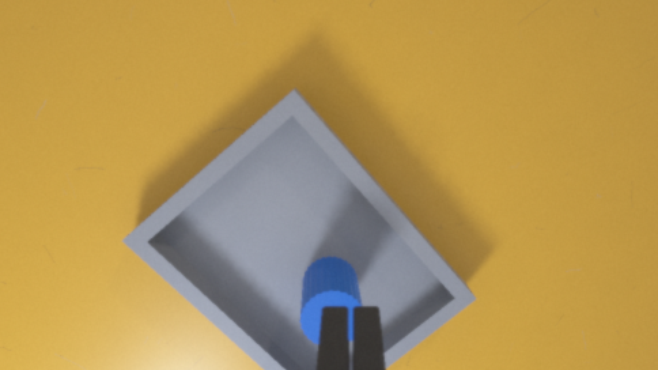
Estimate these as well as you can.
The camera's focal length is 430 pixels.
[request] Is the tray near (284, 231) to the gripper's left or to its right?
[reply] Left.
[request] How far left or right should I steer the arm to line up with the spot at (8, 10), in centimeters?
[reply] Left 13.8 cm.
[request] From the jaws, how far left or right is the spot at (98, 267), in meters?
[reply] Left 0.118 m.
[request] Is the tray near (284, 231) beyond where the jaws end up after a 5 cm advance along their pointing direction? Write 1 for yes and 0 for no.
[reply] 1
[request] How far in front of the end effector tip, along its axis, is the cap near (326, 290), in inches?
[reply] 1.8 in.
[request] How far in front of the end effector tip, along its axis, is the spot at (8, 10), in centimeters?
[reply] 7.8 cm.
